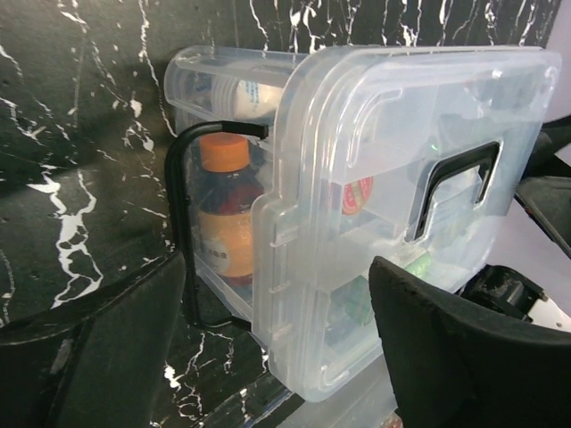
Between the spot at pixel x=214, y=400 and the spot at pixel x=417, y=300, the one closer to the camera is the spot at pixel x=417, y=300.
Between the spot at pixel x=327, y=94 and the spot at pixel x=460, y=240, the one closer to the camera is the spot at pixel x=327, y=94.
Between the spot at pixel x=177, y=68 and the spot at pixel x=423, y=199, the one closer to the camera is the spot at pixel x=423, y=199.
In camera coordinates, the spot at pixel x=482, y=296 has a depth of 0.511 meters.
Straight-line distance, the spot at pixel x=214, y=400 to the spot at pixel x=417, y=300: 0.318 meters.
